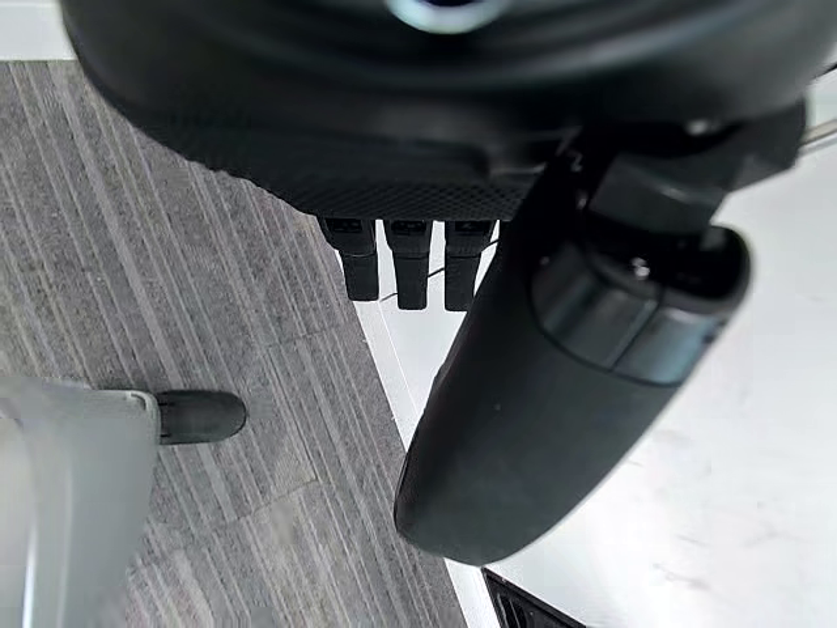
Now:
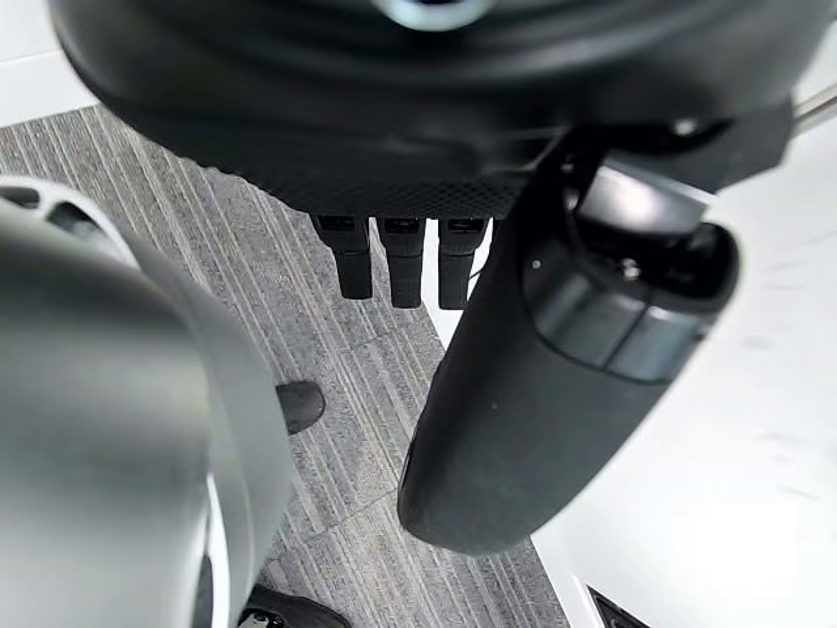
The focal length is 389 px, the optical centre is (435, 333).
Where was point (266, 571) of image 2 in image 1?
[169, 559]
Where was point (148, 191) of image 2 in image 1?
[77, 159]
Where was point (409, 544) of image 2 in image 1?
[321, 535]
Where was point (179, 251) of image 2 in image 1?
[105, 225]
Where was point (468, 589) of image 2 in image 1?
[374, 576]
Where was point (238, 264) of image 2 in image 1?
[168, 246]
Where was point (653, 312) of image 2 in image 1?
moved
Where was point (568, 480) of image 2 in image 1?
on the gripper
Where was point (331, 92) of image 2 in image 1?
on the gripper
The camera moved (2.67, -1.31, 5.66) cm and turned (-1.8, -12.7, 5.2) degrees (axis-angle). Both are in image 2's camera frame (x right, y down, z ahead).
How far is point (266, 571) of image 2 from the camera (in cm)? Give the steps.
Match in image 1: (169, 559)
Lens distortion: small
Corrected for the turn = (169, 559) rotated by (1.8, 12.7, -5.2) degrees = (301, 537)
Parallax in x = 301 - 266 = 35 px
Pixels from centre = 301 - 435 = -134 px
Depth = (focal length * move right - pixels from centre * move ahead) / parallax = (389 * 2.67 - (-134) * 5.66) / 35 = (1038.63 - (-758.44)) / 35 = 1797.07 / 35 = 51.3 cm
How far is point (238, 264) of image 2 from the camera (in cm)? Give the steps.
Match in image 1: (168, 246)
Lens distortion: small
Corrected for the turn = (168, 246) rotated by (1.8, 12.7, -5.2) degrees = (272, 262)
Parallax in x = 272 - 238 = 34 px
Pixels from centre = 272 - 435 = -163 px
Depth = (focal length * move right - pixels from centre * move ahead) / parallax = (389 * 2.67 - (-163) * 5.66) / 34 = (1038.63 - (-922.58)) / 34 = 1961.21 / 34 = 57.7 cm
